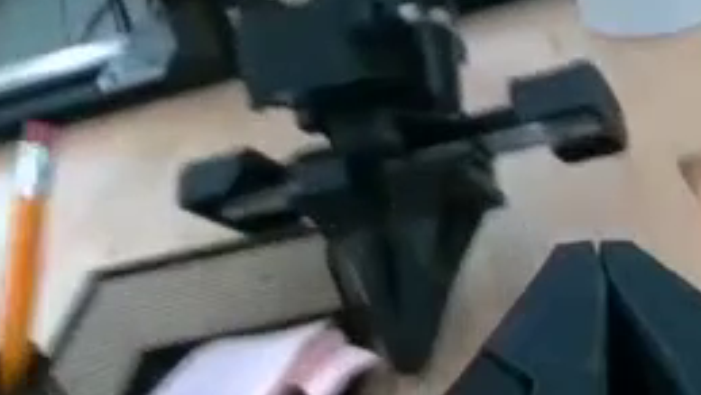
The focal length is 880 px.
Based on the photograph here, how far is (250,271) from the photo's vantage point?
0.43 metres

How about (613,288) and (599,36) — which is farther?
(599,36)

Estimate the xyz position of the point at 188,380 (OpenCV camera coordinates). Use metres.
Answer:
(-0.060, 0.069, 0.361)

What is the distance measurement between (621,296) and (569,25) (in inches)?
19.07

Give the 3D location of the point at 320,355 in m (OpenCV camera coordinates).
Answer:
(-0.010, 0.060, 0.349)

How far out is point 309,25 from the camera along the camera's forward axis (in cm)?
29.6

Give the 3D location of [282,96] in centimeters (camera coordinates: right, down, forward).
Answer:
(-2.2, -3.5, 30.5)

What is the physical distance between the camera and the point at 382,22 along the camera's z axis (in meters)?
0.30

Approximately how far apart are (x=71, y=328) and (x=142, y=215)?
0.10m

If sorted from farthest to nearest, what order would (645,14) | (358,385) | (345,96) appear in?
(645,14) > (358,385) > (345,96)

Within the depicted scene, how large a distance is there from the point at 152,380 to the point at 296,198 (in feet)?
0.34

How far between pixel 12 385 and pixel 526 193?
0.23m

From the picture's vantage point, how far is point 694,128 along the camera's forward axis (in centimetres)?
40.3

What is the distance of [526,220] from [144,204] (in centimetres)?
23.7

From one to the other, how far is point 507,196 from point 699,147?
0.307ft

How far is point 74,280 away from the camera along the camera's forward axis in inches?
19.14

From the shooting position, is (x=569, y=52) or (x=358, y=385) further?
(x=569, y=52)

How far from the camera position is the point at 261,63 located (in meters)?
0.31

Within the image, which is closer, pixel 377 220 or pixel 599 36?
pixel 377 220

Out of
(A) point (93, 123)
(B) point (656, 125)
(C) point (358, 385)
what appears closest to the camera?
(C) point (358, 385)

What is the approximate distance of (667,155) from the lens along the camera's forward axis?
39.4 centimetres

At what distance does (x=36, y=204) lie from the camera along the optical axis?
278 mm

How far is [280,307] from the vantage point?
40.1 centimetres
